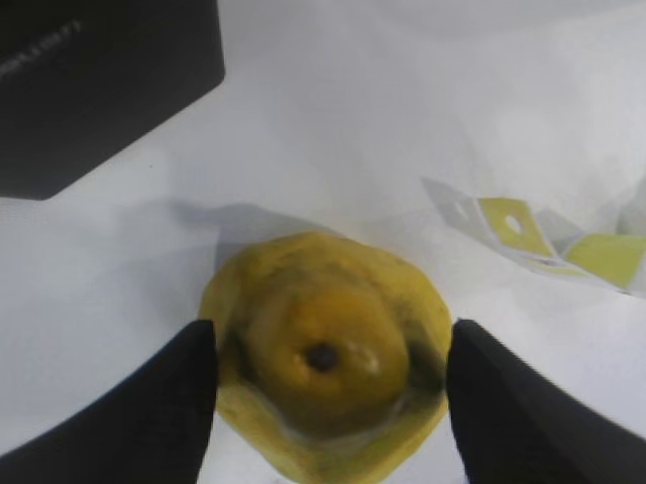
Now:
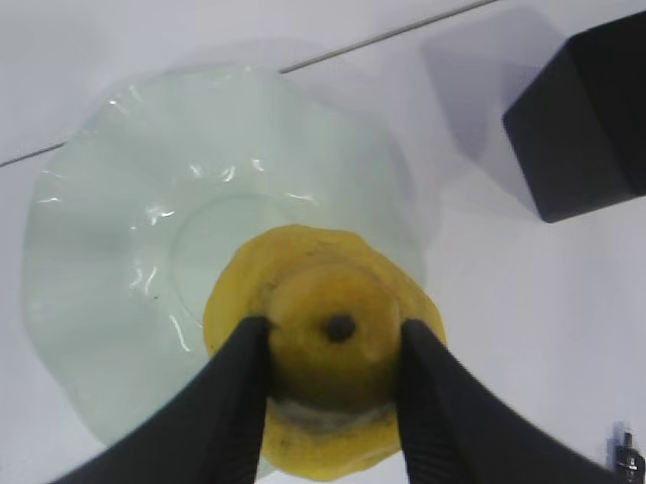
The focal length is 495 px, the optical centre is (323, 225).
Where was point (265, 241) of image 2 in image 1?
moved
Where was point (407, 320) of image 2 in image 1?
on the gripper
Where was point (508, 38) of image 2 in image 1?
out of view
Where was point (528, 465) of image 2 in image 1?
on the gripper
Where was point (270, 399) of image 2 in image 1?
on the gripper
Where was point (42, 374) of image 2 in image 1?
out of view
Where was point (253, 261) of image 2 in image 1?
moved
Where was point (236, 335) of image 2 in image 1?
on the gripper
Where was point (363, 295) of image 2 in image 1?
moved
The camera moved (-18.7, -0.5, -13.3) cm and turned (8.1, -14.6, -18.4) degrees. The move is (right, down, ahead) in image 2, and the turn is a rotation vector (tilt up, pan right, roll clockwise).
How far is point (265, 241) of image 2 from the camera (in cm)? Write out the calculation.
Match in image 1: it moved, so can't triangulate
Depth by eye ≈ 14.0 cm
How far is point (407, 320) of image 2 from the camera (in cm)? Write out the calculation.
Match in image 1: it moves with the camera, so can't triangulate
Depth by eye ≈ 11.8 cm
